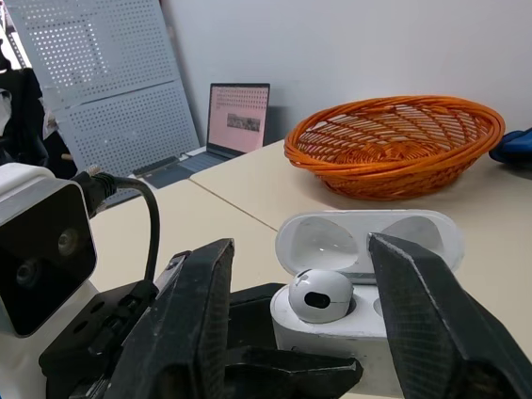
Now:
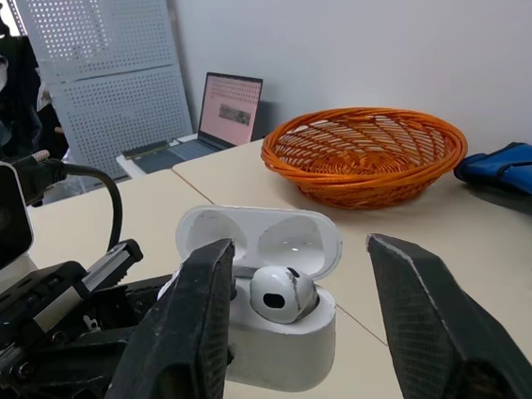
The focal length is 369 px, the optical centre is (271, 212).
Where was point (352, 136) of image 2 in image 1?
[373, 129]
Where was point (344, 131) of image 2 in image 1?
[364, 124]
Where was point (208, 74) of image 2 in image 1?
[212, 85]
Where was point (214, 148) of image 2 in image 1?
[224, 158]
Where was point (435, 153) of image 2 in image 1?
[466, 136]
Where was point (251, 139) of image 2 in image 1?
[264, 144]
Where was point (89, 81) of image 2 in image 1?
[94, 104]
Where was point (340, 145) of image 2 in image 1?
[361, 138]
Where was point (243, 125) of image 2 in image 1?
[253, 132]
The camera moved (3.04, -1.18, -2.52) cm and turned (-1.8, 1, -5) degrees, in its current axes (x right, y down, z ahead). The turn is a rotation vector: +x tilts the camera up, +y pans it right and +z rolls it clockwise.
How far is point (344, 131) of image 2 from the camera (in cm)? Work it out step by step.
Same point in image 1: (364, 124)
Lens distortion: small
With the camera's turn undone = (364, 124) rotated by (1.8, -1, 5) degrees = (366, 120)
Disparity in x = 366 − 344 = 22 px
Pixels from centre = 366 − 271 = 95 px
Depth = (focal length × move right − pixels from centre × move ahead) / disparity = (369 × 3.04 − 95 × (-2.52)) / 22 = (1121.76 − (-239.4)) / 22 = 1361.16 / 22 = 61.9 cm
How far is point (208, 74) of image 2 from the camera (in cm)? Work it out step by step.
Same point in image 1: (212, 85)
Lens distortion: small
With the camera's turn undone = (212, 85) rotated by (1.8, -1, 5) degrees = (217, 67)
Disparity in x = 217 − 208 = 9 px, too small to triangulate
Depth ≈ 113.6 cm
